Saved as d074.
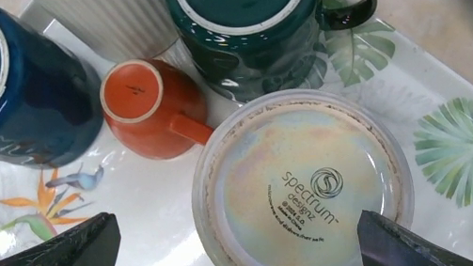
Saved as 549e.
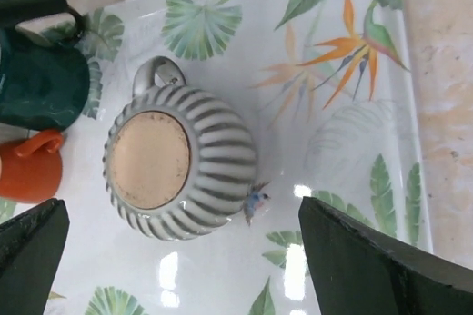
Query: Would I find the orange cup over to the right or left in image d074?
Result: Left.
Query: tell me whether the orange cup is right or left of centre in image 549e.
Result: Left.
